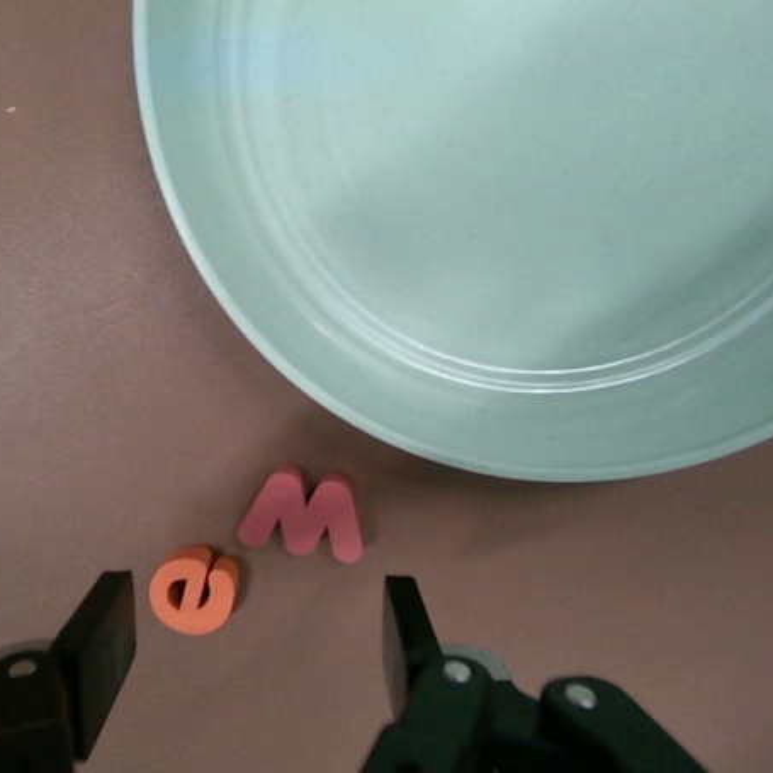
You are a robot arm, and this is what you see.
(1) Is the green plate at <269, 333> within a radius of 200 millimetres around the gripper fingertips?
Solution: yep
